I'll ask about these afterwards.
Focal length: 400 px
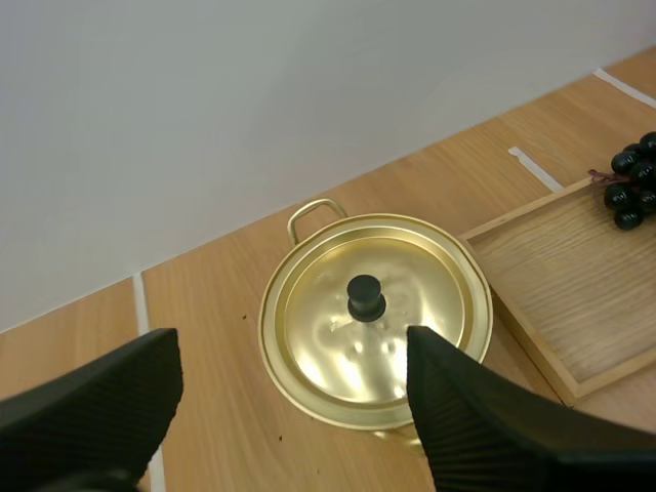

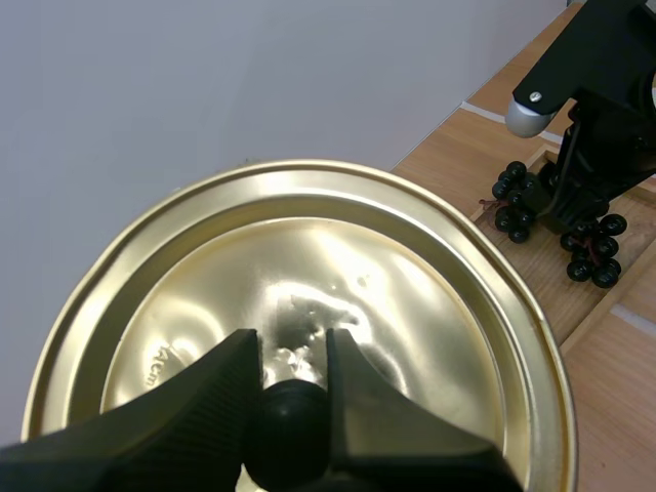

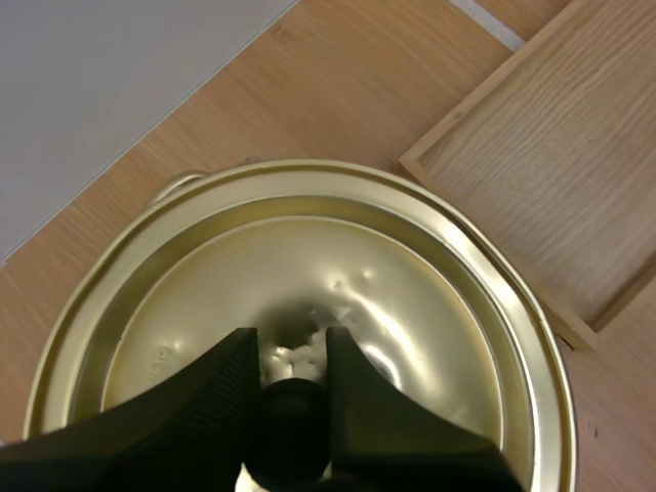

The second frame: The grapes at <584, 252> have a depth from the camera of 379 mm.
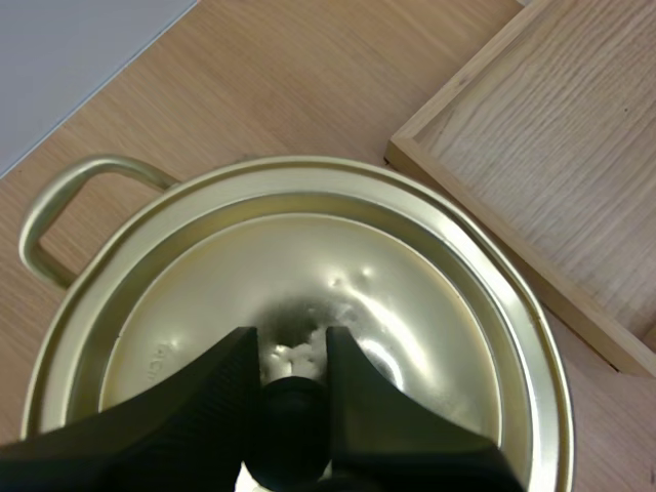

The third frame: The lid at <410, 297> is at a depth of 140 mm.
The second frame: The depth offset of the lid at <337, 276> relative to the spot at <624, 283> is -219 mm.
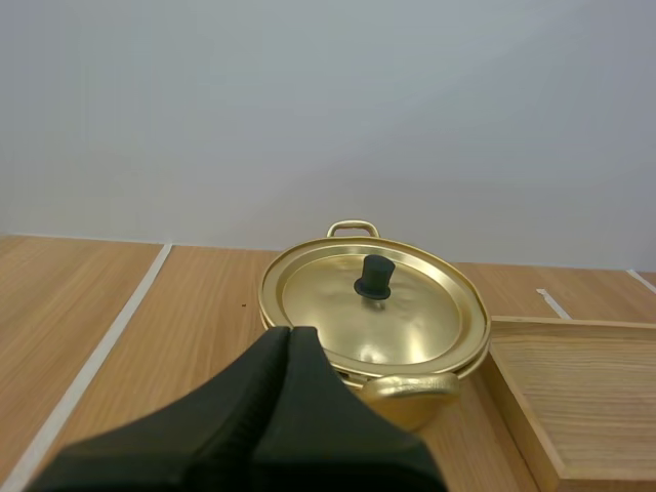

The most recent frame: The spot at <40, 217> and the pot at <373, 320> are 428 mm apart.
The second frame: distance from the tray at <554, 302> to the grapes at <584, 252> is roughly 56 mm
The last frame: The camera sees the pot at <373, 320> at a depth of 268 mm.
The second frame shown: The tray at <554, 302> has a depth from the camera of 385 mm.
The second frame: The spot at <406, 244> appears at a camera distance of 141 mm.
